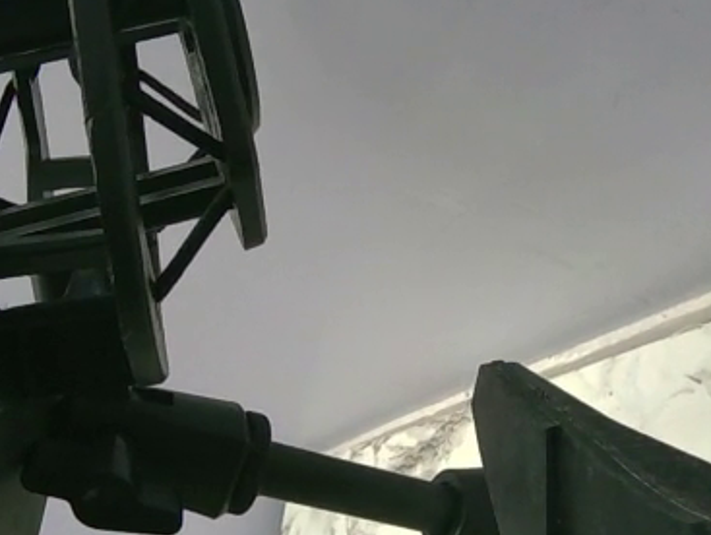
- From where the camera sits, does the spot at pixel (500, 70) lie nearer than the spot at pixel (657, 229)?
- yes
- How far back from the lens is the spot at pixel (593, 508)? Use cm.
- The camera is 9.5 centimeters from the spot at pixel (593, 508).
- The spot at pixel (686, 276) vs the spot at pixel (376, 12): is the first one farther from the camera?
- yes
- Depth reading at the spot at pixel (74, 439)? Use cm.
- It's about 12.7 centimeters away.
- The spot at pixel (493, 41): more than 50 centimeters from the lens or not?
- no
- How far are the spot at pixel (500, 70) and the spot at pixel (593, 508) from each other? Use cm.
- approx 16.2 centimeters
